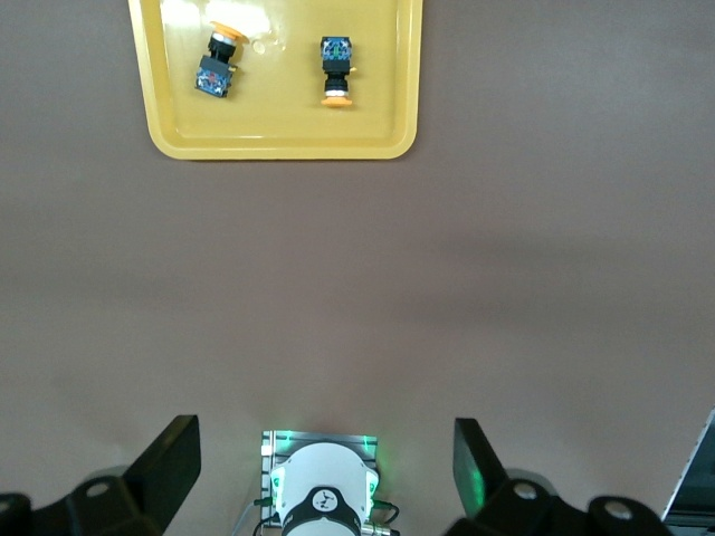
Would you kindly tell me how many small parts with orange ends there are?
There are two small parts with orange ends.
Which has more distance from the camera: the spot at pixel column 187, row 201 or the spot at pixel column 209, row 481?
The spot at pixel column 209, row 481
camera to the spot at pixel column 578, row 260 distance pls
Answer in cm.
64.2 cm
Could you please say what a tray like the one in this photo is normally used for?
It is normally used for holding or carrying small items.
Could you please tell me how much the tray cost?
I can't tell from the photo how much the tray cost.
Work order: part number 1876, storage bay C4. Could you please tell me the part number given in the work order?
Part number 1876.
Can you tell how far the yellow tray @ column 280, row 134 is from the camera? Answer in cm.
56.8 cm
